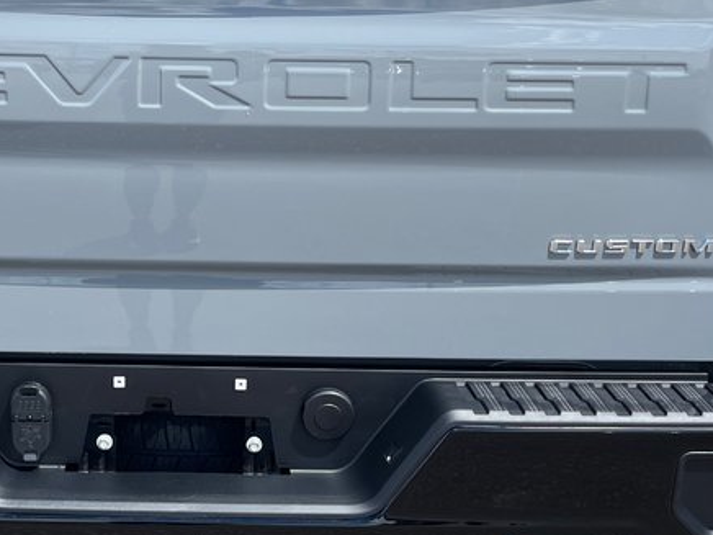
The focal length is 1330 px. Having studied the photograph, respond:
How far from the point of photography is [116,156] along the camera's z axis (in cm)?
236

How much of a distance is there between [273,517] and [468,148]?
771 millimetres

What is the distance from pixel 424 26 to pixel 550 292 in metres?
0.56

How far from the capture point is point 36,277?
2420mm

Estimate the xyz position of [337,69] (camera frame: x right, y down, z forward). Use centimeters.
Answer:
(-3, -36, 238)

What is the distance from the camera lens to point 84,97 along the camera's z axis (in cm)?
232

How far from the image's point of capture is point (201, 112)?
235cm

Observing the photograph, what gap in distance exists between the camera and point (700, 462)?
2583mm

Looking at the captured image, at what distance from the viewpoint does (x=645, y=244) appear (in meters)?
2.56

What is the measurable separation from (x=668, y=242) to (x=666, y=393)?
0.28m

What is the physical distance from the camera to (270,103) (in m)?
2.37

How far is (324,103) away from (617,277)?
650 mm

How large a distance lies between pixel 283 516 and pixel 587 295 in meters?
0.70

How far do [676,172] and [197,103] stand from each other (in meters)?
0.89

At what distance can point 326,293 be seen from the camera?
98.9 inches

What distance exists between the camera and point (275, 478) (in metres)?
2.58

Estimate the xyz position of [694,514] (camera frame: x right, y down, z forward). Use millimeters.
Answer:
(625, 459, 2640)

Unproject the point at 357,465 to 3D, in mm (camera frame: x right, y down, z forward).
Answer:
(-2, 376, 2595)
